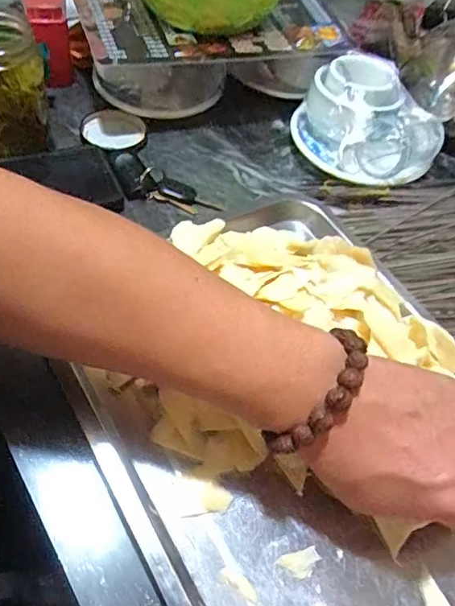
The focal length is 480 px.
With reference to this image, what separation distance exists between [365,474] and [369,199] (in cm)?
31.7

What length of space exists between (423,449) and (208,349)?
0.123 m

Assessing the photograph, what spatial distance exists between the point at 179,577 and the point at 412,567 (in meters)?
0.148

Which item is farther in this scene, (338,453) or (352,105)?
(352,105)

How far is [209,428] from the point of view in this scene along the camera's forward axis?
33.0 cm

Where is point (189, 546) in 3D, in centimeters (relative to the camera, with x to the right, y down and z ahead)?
(-2.5, 15.5, 28.0)

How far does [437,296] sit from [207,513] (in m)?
0.279

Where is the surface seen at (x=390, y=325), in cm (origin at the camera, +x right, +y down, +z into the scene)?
(11.6, 2.2, 38.3)

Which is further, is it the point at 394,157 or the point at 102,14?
the point at 394,157

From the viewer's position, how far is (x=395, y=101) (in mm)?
524

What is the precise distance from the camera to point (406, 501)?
254mm

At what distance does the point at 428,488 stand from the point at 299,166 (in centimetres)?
37.3

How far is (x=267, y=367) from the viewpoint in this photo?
246mm

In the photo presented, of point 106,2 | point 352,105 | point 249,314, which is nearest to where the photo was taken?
point 249,314

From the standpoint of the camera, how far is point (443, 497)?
25.0 centimetres

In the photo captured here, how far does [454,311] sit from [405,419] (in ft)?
0.690

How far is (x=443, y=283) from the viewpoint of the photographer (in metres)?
0.460

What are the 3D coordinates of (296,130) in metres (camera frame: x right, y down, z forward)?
(0.065, -0.177, 0.564)

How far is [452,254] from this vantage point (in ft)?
1.570

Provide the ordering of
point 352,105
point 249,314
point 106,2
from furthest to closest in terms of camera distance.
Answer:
1. point 352,105
2. point 106,2
3. point 249,314

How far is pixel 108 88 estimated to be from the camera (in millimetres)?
554

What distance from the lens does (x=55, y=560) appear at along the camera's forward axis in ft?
1.169
